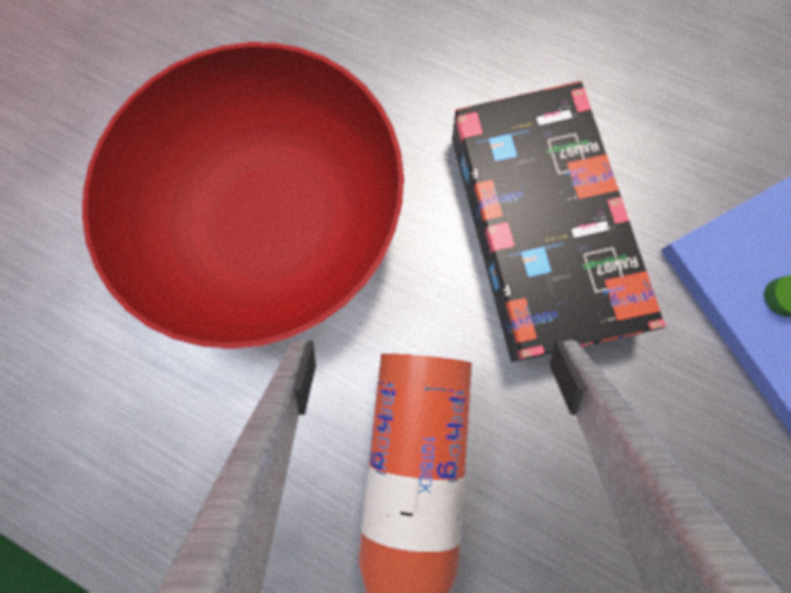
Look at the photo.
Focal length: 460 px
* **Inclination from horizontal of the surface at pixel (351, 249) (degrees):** 37°
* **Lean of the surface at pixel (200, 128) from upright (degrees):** 45°
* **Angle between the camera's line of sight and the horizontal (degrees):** 78°
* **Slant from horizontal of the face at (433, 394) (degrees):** 12°
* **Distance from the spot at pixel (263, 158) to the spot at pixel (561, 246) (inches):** 7.6 inches
